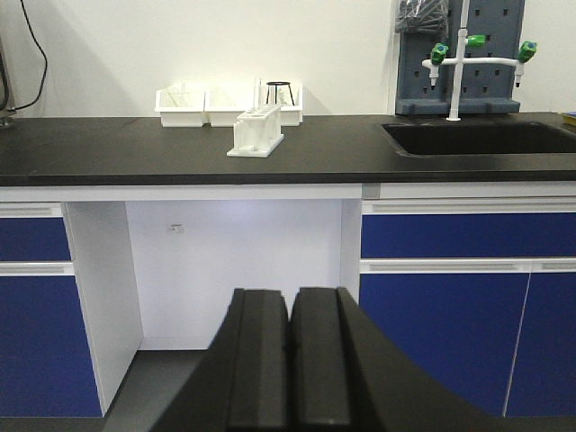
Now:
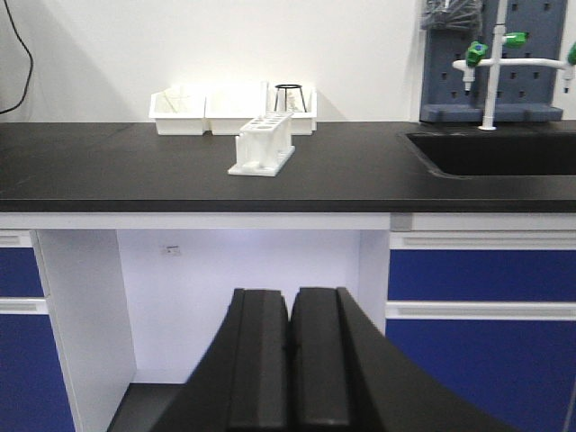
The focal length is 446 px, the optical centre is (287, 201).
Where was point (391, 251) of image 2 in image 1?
[363, 216]
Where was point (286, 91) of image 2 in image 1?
[276, 87]
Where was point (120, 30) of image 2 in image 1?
[126, 33]
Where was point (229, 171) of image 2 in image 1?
[227, 153]
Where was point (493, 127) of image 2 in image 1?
[458, 118]
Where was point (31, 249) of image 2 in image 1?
[61, 219]
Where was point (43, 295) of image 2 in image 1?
[70, 259]
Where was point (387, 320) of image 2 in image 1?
[360, 275]
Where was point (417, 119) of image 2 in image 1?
[393, 112]
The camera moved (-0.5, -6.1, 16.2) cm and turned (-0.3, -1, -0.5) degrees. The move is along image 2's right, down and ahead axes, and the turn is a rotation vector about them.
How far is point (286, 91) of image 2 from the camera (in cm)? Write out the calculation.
In image 1: (276, 87)
Lens distortion: small
With the camera's turn undone = (276, 87) rotated by (0.3, 1, 0.5) degrees = (285, 84)
Parallax in y = 84 − 91 = -7 px, too small to triangulate
Depth ≈ 128.1 cm
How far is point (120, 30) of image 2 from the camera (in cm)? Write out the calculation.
In image 1: (126, 33)
Lens distortion: small
With the camera's turn undone = (126, 33) rotated by (0.3, 1, 0.5) degrees = (136, 30)
Parallax in x = 136 − 120 = 16 px
Pixels from centre = 136 − 287 = -151 px
Depth = (focal length × move right − pixels from centre × move ahead) ÷ parallax = (446 × (-0.5) − (-151) × 16.2) ÷ 16 = (-223 − (-2446.2)) ÷ 16 = 2223.2 ÷ 16 = 138.9 cm
